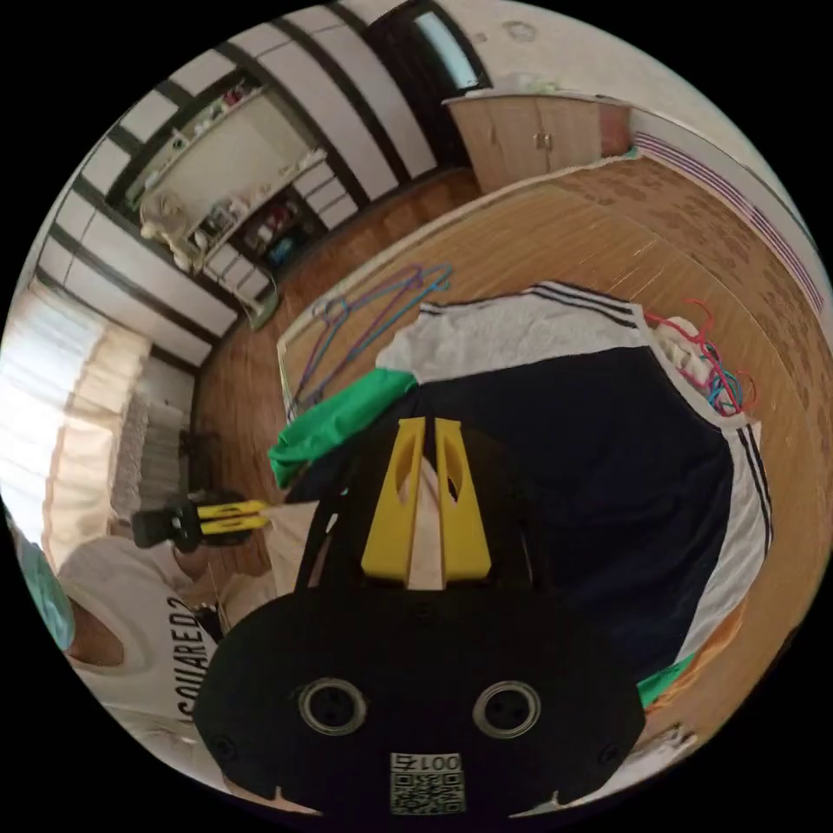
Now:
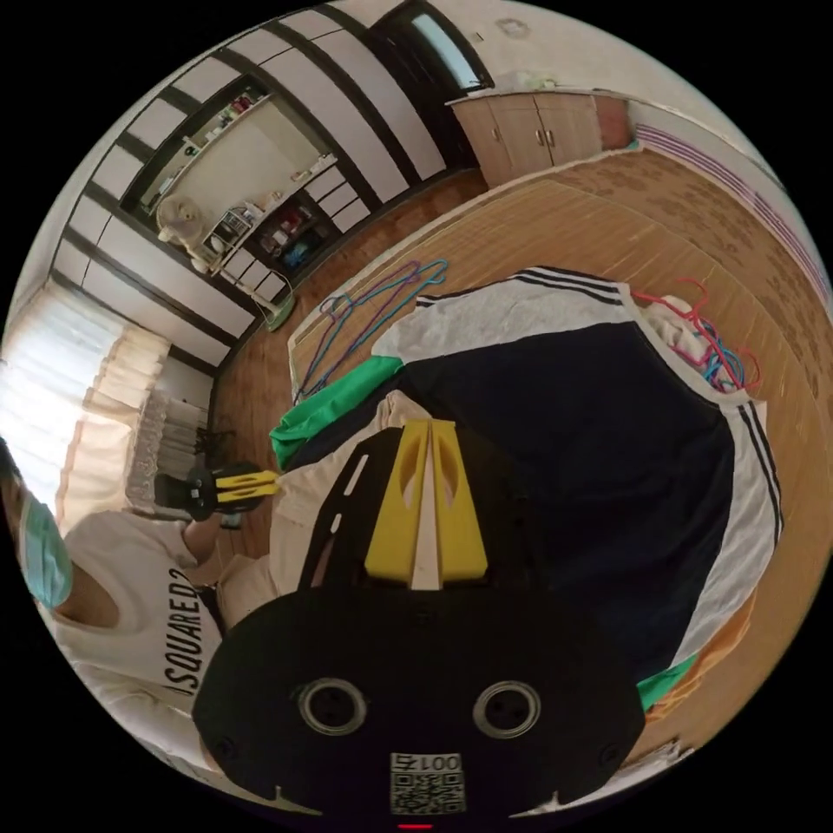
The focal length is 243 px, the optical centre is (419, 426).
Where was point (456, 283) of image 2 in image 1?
[461, 291]
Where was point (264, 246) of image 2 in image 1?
[248, 242]
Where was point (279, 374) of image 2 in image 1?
[263, 375]
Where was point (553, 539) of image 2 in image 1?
[572, 559]
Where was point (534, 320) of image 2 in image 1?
[553, 341]
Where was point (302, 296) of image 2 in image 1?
[286, 293]
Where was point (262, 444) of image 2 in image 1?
[247, 447]
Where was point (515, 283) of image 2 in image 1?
[531, 298]
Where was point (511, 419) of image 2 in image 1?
[534, 445]
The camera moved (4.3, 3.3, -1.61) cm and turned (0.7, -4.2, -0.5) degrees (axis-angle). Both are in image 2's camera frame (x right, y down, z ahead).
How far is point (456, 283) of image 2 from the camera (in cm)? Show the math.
Same point in image 1: (461, 291)
Lens distortion: too large to triangulate
Depth ~ 46.0 cm
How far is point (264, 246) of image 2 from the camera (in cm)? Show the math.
Same point in image 1: (248, 242)
Lens distortion: too large to triangulate
Depth ~ 178.2 cm
